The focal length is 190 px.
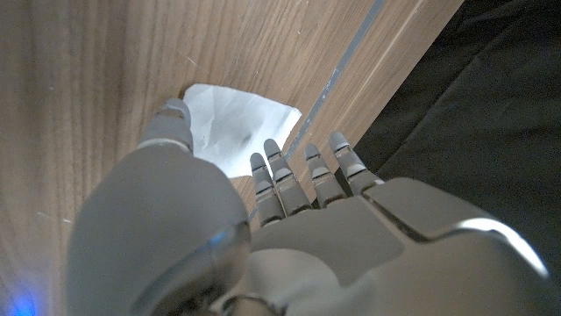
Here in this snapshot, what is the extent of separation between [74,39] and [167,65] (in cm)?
4.4

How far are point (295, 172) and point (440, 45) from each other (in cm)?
39.7

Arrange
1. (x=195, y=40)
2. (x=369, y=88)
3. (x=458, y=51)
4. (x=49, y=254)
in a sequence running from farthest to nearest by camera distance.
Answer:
(x=458, y=51) > (x=369, y=88) > (x=49, y=254) > (x=195, y=40)

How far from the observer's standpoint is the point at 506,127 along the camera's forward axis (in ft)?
1.141

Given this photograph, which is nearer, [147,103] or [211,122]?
[147,103]

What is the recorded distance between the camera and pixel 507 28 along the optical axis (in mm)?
349

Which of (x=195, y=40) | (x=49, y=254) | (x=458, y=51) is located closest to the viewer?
(x=195, y=40)

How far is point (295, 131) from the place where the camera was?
0.923 ft

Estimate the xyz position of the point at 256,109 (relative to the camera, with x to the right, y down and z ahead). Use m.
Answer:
(-0.021, -0.052, 0.206)

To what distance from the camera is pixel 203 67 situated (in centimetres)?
14.8

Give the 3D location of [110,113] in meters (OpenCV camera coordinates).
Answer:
(-0.110, -0.030, 0.130)

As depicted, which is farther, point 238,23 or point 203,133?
point 203,133

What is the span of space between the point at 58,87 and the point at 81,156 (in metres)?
0.046

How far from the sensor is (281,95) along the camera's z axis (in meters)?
0.218

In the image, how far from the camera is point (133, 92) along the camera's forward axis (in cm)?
13.1

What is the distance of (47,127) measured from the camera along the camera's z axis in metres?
0.114

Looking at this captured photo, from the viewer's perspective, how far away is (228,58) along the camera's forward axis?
156 millimetres

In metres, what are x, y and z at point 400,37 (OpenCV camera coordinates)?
(0.189, -0.176, 0.298)

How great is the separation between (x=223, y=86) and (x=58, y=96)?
0.100m

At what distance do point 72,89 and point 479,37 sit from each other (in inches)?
23.46

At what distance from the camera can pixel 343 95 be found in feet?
0.983

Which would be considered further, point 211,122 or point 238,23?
point 211,122

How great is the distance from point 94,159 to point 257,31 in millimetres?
151
